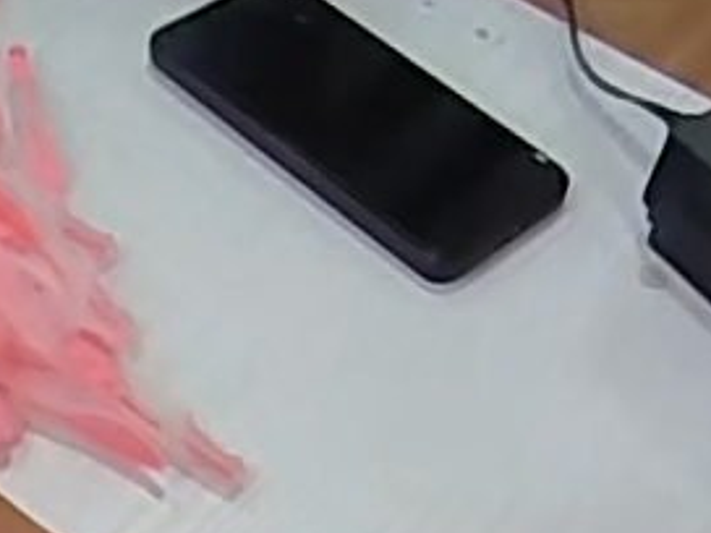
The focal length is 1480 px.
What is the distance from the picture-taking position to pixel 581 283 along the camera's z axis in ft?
1.70

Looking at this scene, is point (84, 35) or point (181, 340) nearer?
point (181, 340)

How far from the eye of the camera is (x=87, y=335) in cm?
45.7

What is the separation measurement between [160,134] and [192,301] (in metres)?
0.09

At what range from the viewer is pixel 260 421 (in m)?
0.45

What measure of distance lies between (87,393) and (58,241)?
7.1 cm

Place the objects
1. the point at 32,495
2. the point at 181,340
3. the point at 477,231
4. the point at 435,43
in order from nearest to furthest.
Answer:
the point at 32,495 < the point at 181,340 < the point at 477,231 < the point at 435,43

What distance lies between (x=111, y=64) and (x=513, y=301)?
185 millimetres

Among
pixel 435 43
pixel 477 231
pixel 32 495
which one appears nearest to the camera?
pixel 32 495

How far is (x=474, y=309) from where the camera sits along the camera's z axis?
0.50 metres

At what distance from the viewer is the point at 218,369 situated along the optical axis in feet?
1.53

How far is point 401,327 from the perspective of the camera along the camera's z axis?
0.49 metres

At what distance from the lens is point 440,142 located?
1.830 ft

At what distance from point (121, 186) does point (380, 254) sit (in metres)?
0.09

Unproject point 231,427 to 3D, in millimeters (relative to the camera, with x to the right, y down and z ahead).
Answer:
(-38, 49, 451)

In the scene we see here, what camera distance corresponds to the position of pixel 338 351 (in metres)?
0.48

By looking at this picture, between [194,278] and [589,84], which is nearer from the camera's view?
[194,278]

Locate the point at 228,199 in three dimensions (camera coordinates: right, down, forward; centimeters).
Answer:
(-4.5, -2.4, 52.8)

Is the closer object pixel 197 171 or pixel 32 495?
pixel 32 495

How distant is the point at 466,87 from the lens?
1.883 ft

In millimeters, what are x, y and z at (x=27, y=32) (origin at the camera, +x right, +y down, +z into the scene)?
(-127, -91, 569)

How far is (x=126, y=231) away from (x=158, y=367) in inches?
2.34

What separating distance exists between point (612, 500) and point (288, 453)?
9.9cm
